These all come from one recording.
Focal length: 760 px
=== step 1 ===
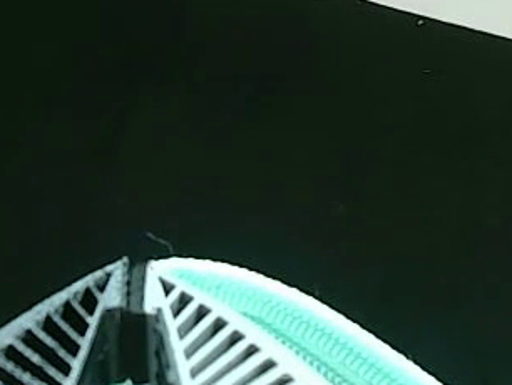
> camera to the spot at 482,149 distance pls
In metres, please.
0.28
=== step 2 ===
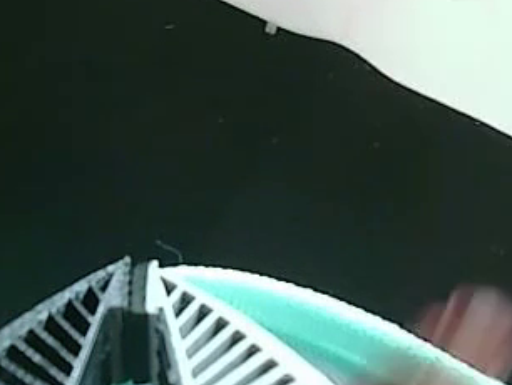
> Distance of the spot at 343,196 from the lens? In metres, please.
0.42
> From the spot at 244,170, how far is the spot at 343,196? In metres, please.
0.06
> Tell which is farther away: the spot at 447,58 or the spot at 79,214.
spot at 447,58
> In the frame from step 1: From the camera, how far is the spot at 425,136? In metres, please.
0.27
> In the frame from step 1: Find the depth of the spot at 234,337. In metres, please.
0.11
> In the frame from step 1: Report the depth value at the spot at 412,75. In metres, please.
0.27
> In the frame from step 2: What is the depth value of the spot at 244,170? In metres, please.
0.42
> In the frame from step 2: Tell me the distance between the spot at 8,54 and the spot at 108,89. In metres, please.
0.06
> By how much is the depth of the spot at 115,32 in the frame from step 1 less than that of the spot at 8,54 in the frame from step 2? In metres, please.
0.16
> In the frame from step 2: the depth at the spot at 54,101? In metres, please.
0.42
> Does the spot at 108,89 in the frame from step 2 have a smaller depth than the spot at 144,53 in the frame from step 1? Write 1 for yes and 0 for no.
0
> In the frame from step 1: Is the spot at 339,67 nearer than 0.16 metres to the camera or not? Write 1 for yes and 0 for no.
0
